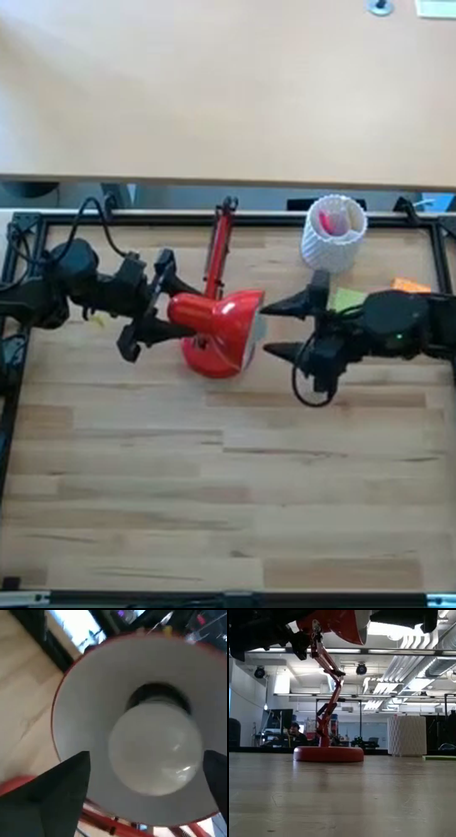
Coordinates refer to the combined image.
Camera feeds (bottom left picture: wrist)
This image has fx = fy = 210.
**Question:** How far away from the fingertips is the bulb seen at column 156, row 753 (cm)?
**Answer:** Around 0.9 cm

